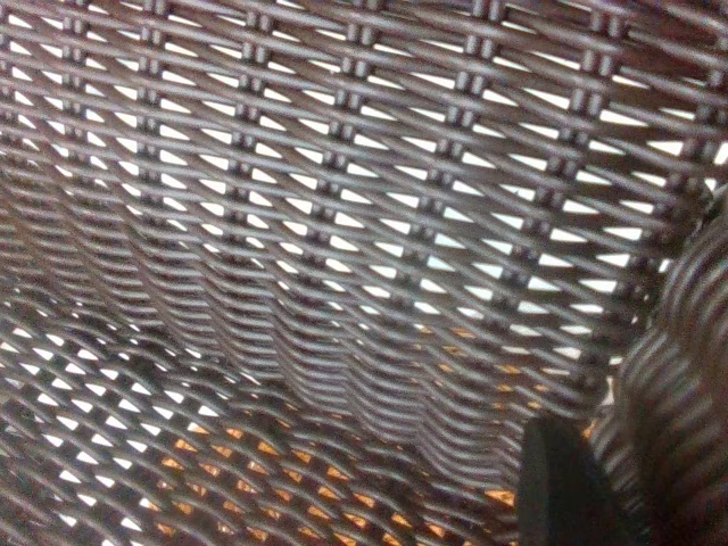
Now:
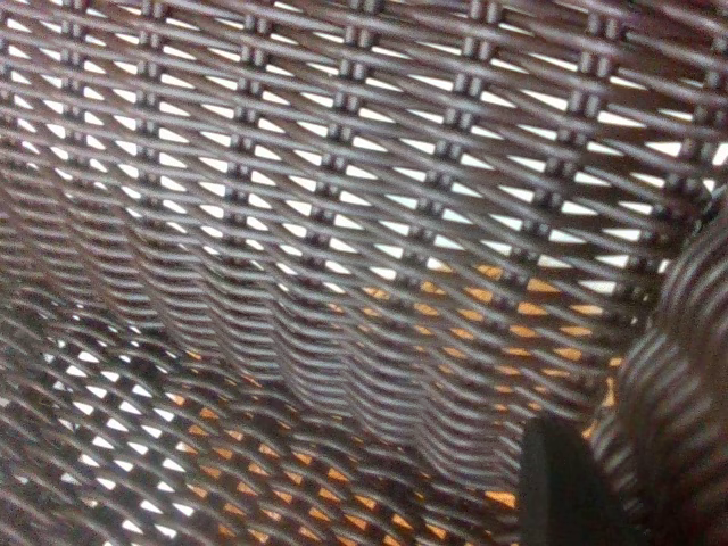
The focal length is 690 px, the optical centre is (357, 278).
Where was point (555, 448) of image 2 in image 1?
on the gripper
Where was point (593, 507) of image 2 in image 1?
on the gripper
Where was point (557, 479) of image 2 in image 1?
on the gripper
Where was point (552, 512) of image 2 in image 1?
on the gripper
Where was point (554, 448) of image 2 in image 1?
on the gripper
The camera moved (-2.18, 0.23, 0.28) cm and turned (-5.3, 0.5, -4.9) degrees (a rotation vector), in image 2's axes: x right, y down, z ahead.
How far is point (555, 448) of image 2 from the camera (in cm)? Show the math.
In image 1: it moves with the camera, so can't triangulate
Depth by eye ~ 10.9 cm
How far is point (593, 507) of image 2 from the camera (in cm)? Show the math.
In image 1: it moves with the camera, so can't triangulate
Depth by eye ~ 9.3 cm
